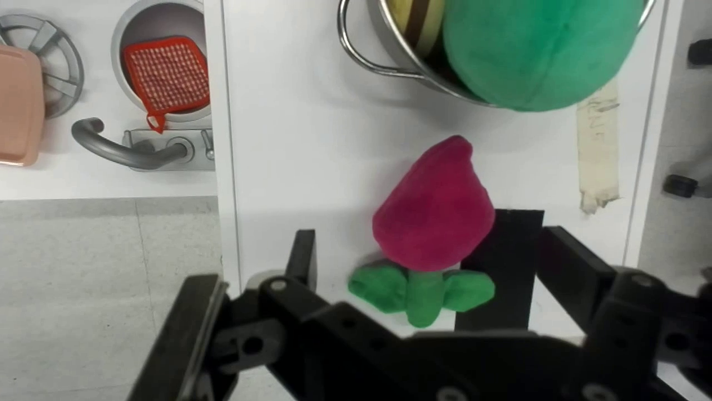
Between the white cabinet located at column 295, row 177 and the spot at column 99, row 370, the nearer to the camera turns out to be the white cabinet located at column 295, row 177.
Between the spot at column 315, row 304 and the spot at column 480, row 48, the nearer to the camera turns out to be the spot at column 315, row 304.
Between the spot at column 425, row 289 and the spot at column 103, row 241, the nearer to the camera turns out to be the spot at column 425, row 289.
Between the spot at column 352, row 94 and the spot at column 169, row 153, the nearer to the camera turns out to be the spot at column 352, row 94.
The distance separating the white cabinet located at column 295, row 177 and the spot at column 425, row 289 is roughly 10 centimeters.
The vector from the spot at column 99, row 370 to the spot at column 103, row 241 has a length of 38 centimeters.
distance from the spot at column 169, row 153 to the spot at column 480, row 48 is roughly 45 centimeters
